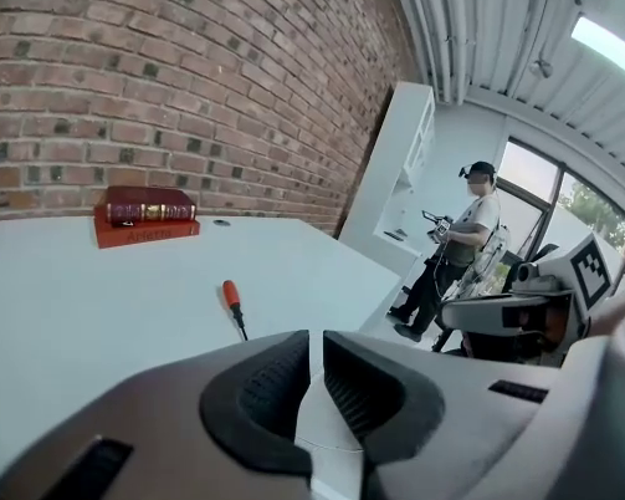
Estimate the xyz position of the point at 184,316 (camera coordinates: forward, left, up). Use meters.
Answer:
(0.251, 0.195, -0.103)

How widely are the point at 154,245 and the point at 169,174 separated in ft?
0.84

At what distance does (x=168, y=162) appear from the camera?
452 mm

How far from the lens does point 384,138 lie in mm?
1164

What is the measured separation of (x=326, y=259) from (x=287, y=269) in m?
0.19

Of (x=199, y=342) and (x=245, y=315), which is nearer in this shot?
(x=199, y=342)

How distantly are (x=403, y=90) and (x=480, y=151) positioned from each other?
5.127 ft

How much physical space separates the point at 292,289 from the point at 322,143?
0.83 meters

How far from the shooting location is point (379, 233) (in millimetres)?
1394

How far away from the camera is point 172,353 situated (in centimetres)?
19.3

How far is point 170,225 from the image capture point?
40.0 cm

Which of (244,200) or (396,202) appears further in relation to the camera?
(396,202)

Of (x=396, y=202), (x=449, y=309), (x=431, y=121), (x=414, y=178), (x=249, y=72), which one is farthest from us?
(x=396, y=202)

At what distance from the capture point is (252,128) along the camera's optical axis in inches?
23.75

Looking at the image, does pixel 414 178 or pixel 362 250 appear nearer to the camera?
pixel 362 250

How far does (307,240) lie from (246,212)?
29.3 centimetres

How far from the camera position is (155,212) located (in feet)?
1.22

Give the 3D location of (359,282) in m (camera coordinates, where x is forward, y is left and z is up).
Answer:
(0.564, -0.144, -0.102)

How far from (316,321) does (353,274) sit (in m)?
0.29

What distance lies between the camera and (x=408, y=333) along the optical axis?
1520 mm

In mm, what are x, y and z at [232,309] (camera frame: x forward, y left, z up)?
(291, 130, -97)

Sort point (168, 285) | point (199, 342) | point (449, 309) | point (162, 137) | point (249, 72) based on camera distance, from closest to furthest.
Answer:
point (449, 309) → point (199, 342) → point (168, 285) → point (162, 137) → point (249, 72)

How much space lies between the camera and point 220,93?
0.45 meters
